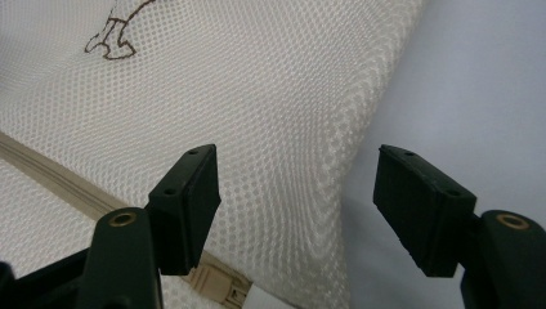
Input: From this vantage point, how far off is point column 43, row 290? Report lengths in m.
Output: 0.065 m
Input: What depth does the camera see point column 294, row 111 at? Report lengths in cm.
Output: 15.3 cm
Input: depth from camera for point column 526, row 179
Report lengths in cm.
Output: 11.8 cm
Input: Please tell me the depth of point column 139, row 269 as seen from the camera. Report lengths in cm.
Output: 5.5 cm
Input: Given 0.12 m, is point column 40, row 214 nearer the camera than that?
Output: No
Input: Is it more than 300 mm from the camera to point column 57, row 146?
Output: No
